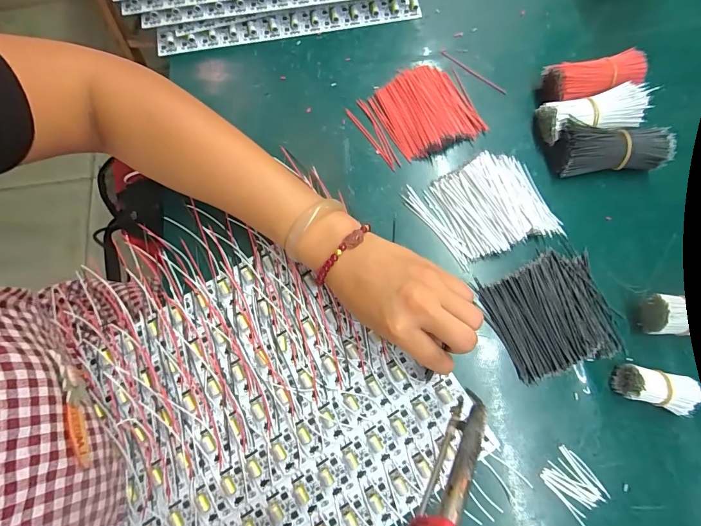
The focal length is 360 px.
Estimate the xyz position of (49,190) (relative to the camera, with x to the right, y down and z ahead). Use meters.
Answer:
(-0.969, -0.233, 1.176)

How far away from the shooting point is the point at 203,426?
0.296 m

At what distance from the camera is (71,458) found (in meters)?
0.219

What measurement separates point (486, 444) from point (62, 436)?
0.294m

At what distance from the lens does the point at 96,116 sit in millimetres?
264

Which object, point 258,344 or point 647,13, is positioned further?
point 647,13

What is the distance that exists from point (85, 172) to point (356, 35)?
116.1 cm

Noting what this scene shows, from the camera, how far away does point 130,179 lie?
0.651 meters

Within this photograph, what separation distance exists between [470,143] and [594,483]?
1.020 ft

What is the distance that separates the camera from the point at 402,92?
0.370 m

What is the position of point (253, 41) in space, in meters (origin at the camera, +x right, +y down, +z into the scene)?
(-0.107, -0.245, 0.404)

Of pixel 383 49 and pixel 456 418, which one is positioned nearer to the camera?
pixel 456 418

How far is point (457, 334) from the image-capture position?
0.253m

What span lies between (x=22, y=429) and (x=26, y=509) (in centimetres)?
4.0

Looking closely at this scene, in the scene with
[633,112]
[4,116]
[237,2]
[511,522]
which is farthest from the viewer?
[237,2]

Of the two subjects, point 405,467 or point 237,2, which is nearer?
point 405,467

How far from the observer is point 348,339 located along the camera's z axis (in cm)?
31.5

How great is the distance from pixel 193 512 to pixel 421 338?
223mm

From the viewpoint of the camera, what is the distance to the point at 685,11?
0.386 meters

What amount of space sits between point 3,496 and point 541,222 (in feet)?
1.323

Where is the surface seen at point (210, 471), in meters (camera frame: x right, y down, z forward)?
(-0.111, 0.165, 0.289)

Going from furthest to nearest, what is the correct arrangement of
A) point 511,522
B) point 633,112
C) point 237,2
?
point 237,2, point 633,112, point 511,522

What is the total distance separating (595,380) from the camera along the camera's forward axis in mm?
304
